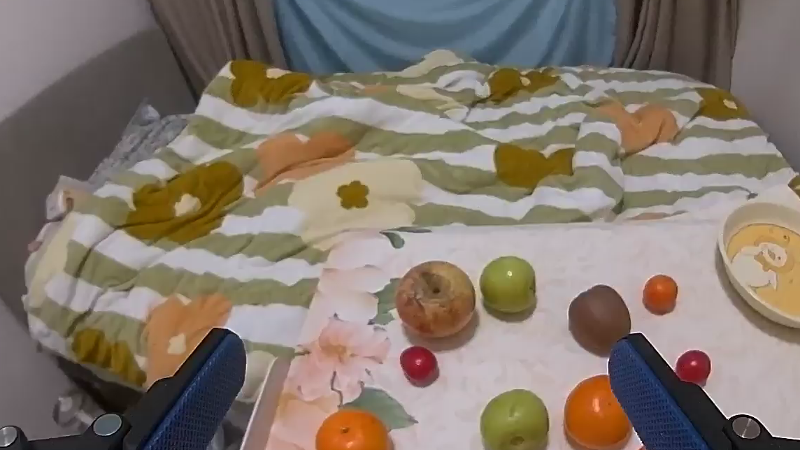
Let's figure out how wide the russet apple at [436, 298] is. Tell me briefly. 2.8 inches
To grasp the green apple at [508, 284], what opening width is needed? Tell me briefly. 2.0 inches or so.
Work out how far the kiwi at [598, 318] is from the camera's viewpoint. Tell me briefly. I'd say 13.7 inches.
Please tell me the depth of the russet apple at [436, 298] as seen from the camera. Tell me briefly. 14.5 inches from the camera.
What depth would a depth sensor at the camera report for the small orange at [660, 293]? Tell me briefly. Roughly 14.5 inches.
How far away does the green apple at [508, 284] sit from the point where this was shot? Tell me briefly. 15.2 inches from the camera.
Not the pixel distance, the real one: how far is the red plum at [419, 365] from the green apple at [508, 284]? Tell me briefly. Approximately 4.3 inches.
